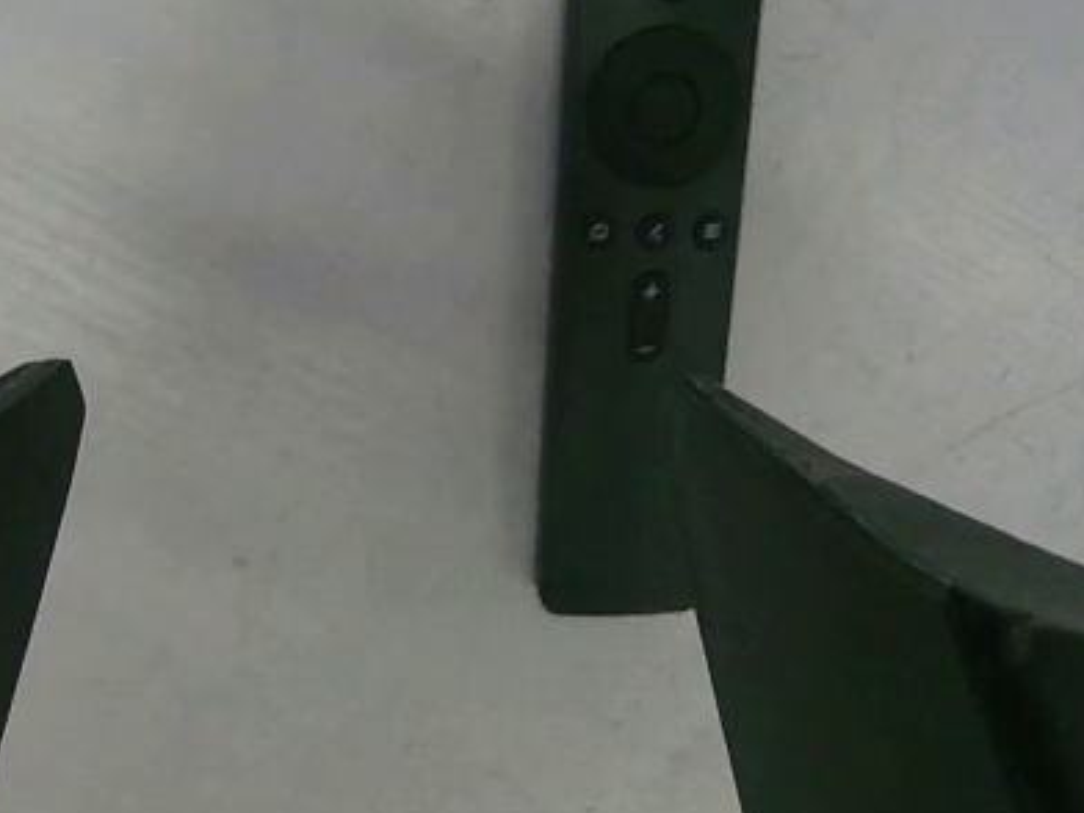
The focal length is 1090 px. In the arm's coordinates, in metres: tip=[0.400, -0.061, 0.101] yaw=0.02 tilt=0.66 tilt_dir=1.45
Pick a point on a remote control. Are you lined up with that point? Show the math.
Remote control: at (665, 1)
Going straight down, the gripper lands at: (343, 255)
Error right in the image ≈ 0.062 m
Error up in the image ≈ 0.054 m
Image right, in the arm's axes = (cos(yaw), sin(yaw)) = (cos(0.02), sin(0.02)) = (1.000, 0.020)
Image up, in the arm's axes = (-sin(yaw), cos(yaw)) = (-0.020, 1.000)
Move = error right × image right + error up × image up = 0.062 × (1.000, 0.020) + 0.054 × (-0.020, 1.000) = (0.061, 0.055) m
New position = tip + move = (0.400, -0.061) + (0.061, 0.055) = (0.461, -0.006) m
Distance to move = √(0.061² + 0.055²) = 0.082 m
Lined up (within 0.02 m)? 0.082 ≥ 0.02, so no
